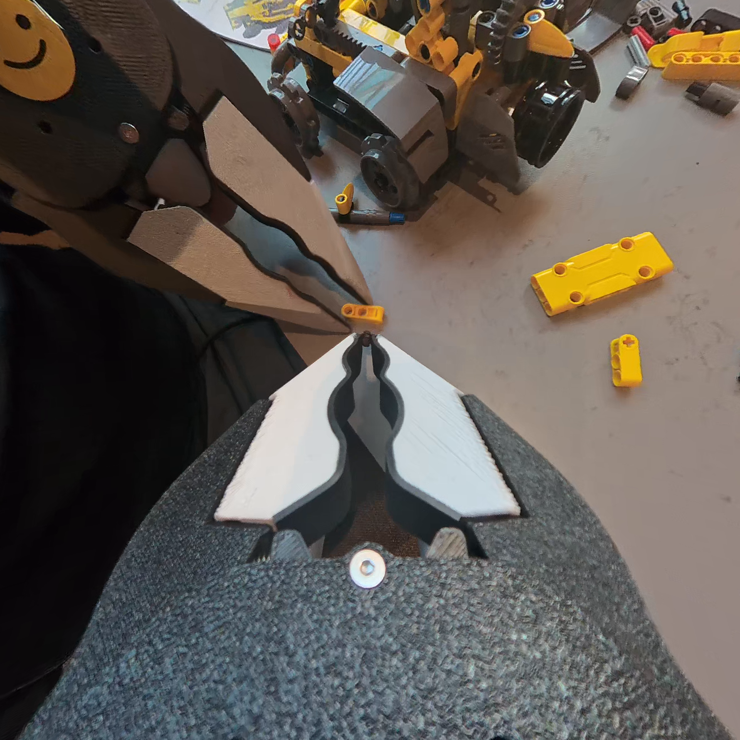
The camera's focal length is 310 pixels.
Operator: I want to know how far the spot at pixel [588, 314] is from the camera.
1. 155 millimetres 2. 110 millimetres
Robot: 1
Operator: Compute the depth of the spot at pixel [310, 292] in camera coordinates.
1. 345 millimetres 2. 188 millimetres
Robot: 2
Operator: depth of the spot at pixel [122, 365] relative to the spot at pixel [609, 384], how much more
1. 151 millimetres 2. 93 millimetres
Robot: 2
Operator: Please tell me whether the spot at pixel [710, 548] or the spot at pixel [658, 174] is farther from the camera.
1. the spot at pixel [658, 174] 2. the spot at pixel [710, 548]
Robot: 1
